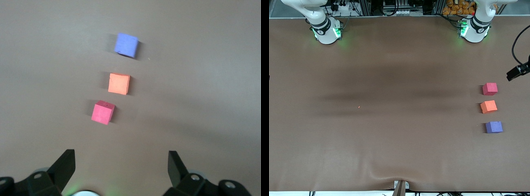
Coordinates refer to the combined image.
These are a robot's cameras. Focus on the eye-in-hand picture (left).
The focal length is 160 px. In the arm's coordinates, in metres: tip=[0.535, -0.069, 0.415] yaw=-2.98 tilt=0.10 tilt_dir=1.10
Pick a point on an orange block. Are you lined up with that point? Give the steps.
Orange block: pixel (119, 83)
Spot straight below the gripper: (136, 96)
Offset right in the picture ~ -0.052 m
Offset up in the picture ~ 0.052 m
Picture right, in the arm's axes = (cos(yaw), sin(yaw)) = (cos(-2.98), sin(-2.98)) = (-0.987, -0.161)
Picture up, in the arm's axes = (-sin(yaw), cos(yaw)) = (0.161, -0.987)
Move = offset right * picture right + offset up * picture up = -0.052 * (-0.987, -0.161) + 0.052 * (0.161, -0.987) = (0.060, -0.043) m
Target = tip + move = (0.535, -0.069) + (0.060, -0.043) = (0.595, -0.112) m
Distance to move = sqrt(0.060**2 + (-0.043)**2) = 0.074 m
Lined up (within 0.02 m)? 0.074 >= 0.02, so no
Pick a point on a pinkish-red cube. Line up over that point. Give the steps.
Pinkish-red cube: pixel (103, 112)
Spot straight below the gripper: (136, 96)
Offset right in the picture ~ -0.111 m
Offset up in the picture ~ -0.044 m
Picture right, in the arm's axes = (cos(yaw), sin(yaw)) = (cos(-2.98), sin(-2.98)) = (-0.987, -0.161)
Picture up, in the arm's axes = (-sin(yaw), cos(yaw)) = (0.161, -0.987)
Move = offset right * picture right + offset up * picture up = -0.111 * (-0.987, -0.161) + (-0.044) * (0.161, -0.987) = (0.102, 0.061) m
Target = tip + move = (0.535, -0.069) + (0.102, 0.061) = (0.637, -0.008) m
Distance to move = sqrt(0.102**2 + 0.061**2) = 0.119 m
Already lined up (within 0.02 m)? 0.119 >= 0.02, so no
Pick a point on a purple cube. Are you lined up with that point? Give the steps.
Purple cube: pixel (125, 45)
Spot straight below the gripper: (136, 96)
Offset right in the picture ~ -0.028 m
Offset up in the picture ~ 0.171 m
Picture right, in the arm's axes = (cos(yaw), sin(yaw)) = (cos(-2.98), sin(-2.98)) = (-0.987, -0.161)
Picture up, in the arm's axes = (-sin(yaw), cos(yaw)) = (0.161, -0.987)
Move = offset right * picture right + offset up * picture up = -0.028 * (-0.987, -0.161) + 0.171 * (0.161, -0.987) = (0.055, -0.164) m
Target = tip + move = (0.535, -0.069) + (0.055, -0.164) = (0.590, -0.233) m
Distance to move = sqrt(0.055**2 + (-0.164)**2) = 0.173 m
Lined up (within 0.02 m)? 0.173 >= 0.02, so no
